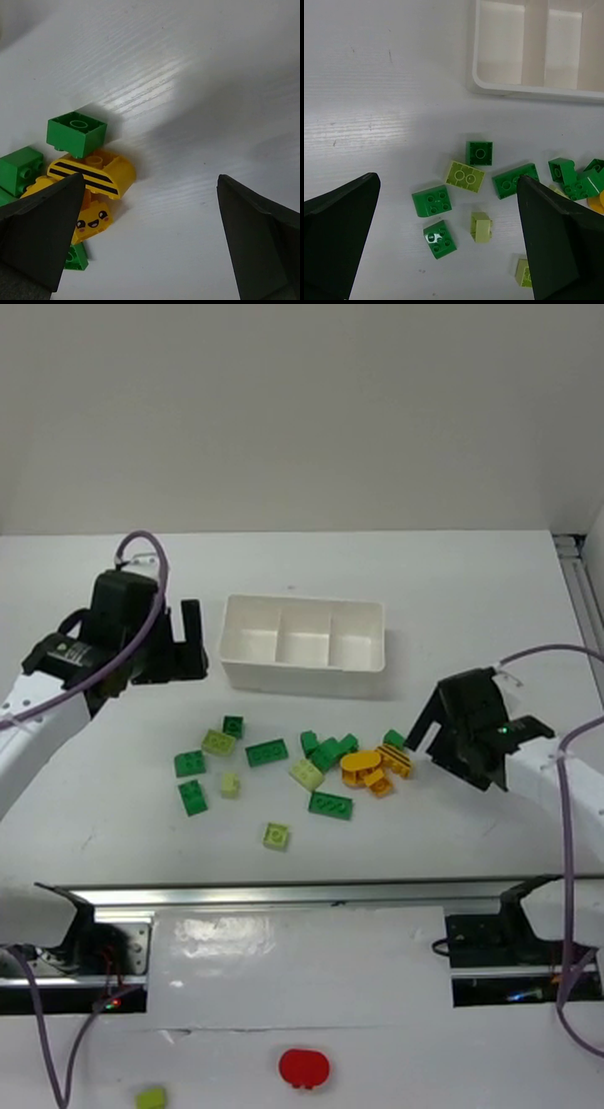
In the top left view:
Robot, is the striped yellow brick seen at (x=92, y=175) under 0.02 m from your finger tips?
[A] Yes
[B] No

[B] No

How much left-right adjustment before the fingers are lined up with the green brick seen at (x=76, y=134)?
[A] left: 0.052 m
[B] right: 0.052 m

[A] left: 0.052 m

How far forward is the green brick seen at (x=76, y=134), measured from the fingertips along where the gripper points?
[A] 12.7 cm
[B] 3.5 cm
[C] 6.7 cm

[B] 3.5 cm

